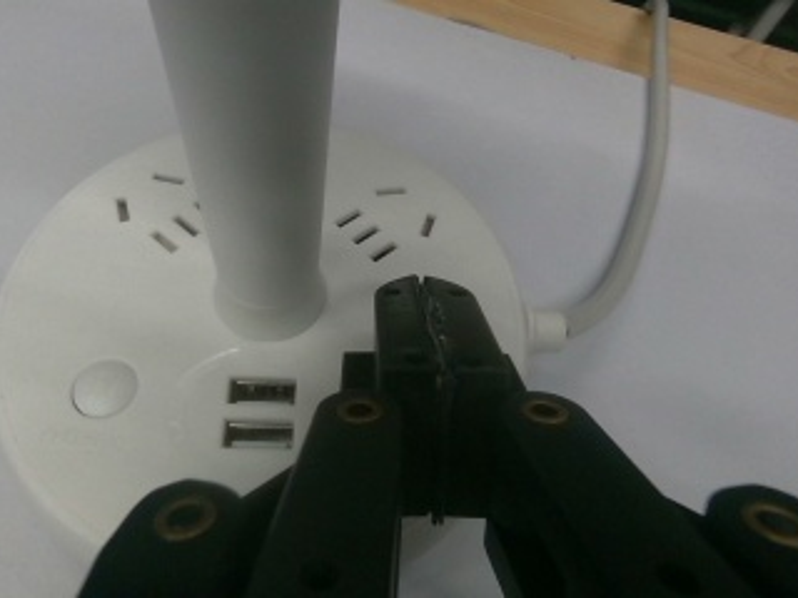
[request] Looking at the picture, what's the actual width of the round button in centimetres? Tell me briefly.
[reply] 1.2 centimetres wide.
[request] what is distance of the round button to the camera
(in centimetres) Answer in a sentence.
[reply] That's 10.5 centimetres.
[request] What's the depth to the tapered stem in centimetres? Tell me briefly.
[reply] 7.4 centimetres from the camera.
